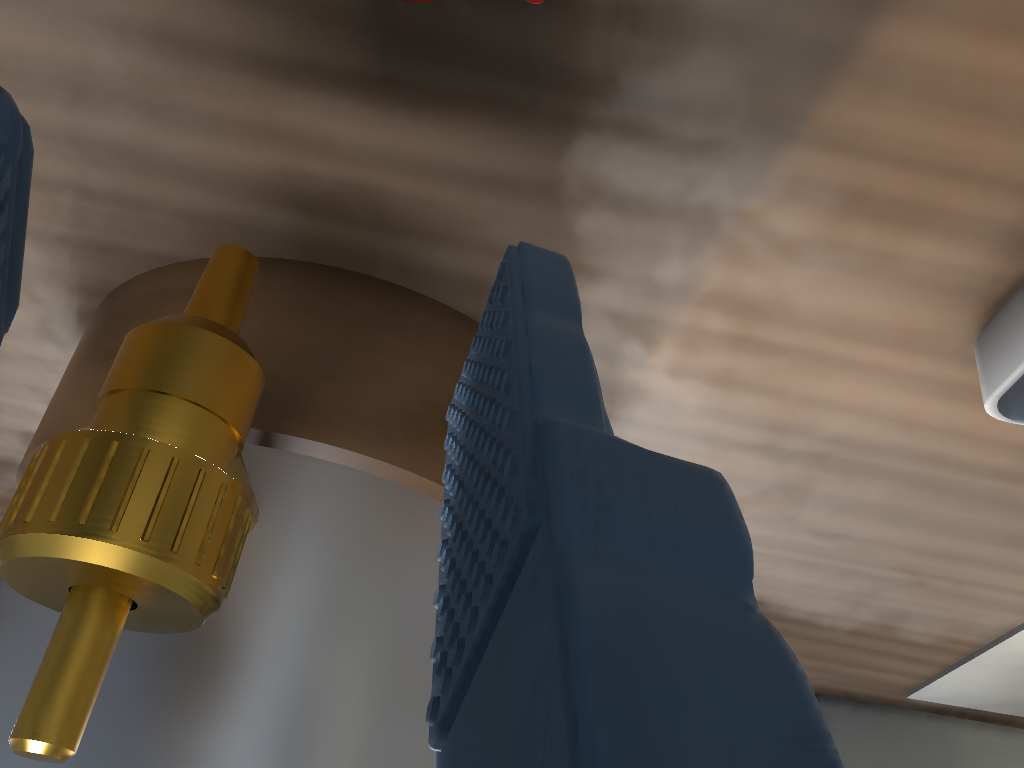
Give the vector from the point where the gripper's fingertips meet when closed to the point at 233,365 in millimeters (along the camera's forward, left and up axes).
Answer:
(31, 47, -5)

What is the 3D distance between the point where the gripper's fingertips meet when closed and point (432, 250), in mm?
118

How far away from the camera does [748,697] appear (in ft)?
0.214

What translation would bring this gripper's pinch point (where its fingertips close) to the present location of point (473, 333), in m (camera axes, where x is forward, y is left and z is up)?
(0.135, 0.005, 0.007)

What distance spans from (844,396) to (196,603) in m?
0.209

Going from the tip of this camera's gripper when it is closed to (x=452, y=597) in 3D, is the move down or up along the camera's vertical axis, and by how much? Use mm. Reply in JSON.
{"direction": "down", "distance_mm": 32}

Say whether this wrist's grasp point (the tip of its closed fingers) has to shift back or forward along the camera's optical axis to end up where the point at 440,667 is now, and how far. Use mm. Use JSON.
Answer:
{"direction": "back", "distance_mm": 49}

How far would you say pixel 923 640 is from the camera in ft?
1.459

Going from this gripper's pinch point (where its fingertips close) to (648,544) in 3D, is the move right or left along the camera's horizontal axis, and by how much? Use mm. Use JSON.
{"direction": "right", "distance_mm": 18}

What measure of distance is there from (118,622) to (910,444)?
0.820 ft

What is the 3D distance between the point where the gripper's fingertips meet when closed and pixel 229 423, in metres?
0.056

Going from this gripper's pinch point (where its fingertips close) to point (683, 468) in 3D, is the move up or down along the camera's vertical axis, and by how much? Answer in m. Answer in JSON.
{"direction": "down", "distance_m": 0.017}

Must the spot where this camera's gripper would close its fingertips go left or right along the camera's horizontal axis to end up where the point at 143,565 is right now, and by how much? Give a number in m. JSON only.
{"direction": "left", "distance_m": 0.052}

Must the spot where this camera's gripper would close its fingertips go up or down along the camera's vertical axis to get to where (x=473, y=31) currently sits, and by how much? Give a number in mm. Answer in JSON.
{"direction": "up", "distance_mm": 67}

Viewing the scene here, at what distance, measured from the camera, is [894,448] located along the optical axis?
1.017ft

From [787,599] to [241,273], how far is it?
319 millimetres

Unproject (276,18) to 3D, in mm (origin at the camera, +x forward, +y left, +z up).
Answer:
(202, 51, 80)

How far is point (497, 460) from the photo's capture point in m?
0.095

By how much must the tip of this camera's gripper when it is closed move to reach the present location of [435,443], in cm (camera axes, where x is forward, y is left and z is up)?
(11.0, 1.5, -2.5)

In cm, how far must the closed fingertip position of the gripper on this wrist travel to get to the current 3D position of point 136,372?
6.7
